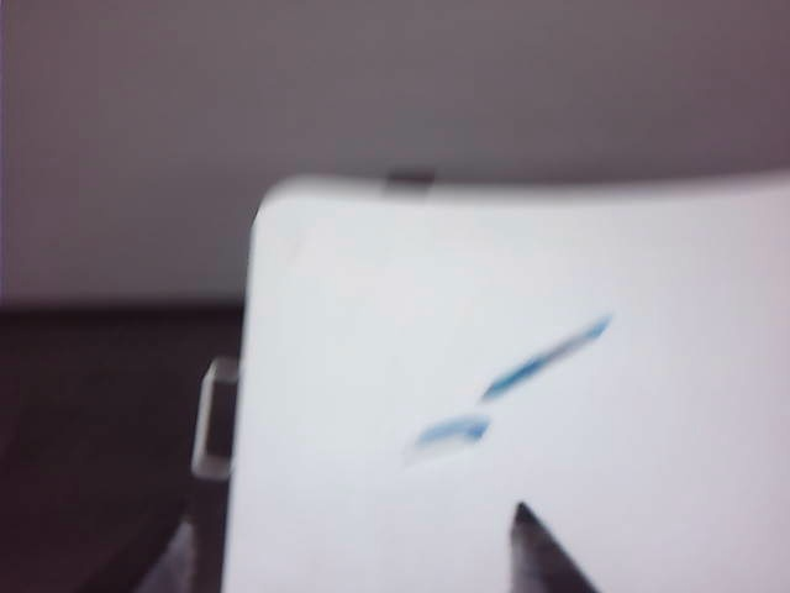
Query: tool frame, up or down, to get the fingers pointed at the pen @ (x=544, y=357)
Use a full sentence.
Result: To aim directly at the pen @ (x=544, y=357), the end effector must shift, in its own frame, down.
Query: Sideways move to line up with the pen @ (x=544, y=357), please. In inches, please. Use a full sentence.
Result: The side-to-side move that centers the gripper on the pen @ (x=544, y=357) is 4.9 in right.
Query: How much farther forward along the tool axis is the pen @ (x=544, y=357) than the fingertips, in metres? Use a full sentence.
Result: Along the gripper's pointing direction, the pen @ (x=544, y=357) lies ahead of the fingertips by 0.330 m.
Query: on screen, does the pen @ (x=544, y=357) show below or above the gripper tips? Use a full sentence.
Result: In the picture, the pen @ (x=544, y=357) is above the gripper tips.
